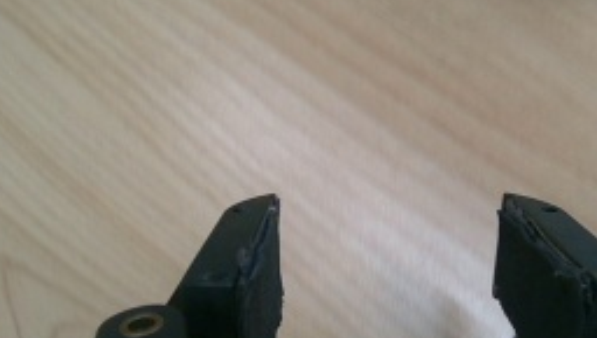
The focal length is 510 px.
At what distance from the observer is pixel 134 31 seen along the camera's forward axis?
0.649 feet

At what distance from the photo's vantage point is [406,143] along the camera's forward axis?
0.521ft

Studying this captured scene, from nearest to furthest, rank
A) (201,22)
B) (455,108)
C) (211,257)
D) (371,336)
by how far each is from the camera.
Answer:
1. (211,257)
2. (371,336)
3. (455,108)
4. (201,22)

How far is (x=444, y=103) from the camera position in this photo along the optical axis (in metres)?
0.16

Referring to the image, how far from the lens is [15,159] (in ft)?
0.59

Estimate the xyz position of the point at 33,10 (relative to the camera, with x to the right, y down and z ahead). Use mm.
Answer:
(-101, -61, 210)

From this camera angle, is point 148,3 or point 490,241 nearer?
point 490,241

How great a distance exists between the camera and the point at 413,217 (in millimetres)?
147

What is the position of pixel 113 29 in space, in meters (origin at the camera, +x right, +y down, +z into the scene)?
(-0.068, -0.052, 0.200)

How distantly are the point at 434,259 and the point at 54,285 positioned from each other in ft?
0.37

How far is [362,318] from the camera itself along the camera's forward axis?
136mm

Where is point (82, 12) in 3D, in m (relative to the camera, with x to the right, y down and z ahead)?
(-0.081, -0.059, 0.206)

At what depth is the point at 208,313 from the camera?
0.07 meters

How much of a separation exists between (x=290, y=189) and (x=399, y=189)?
34 millimetres

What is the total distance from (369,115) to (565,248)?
3.82 inches

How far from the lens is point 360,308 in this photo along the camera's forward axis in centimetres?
13.7

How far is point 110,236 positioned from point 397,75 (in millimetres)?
105

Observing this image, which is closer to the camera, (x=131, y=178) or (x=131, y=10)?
(x=131, y=178)

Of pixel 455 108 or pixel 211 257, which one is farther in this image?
pixel 455 108

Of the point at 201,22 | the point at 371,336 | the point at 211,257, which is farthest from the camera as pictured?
the point at 201,22

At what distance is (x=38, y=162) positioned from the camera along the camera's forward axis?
17.7 centimetres

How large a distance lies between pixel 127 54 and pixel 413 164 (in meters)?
0.11
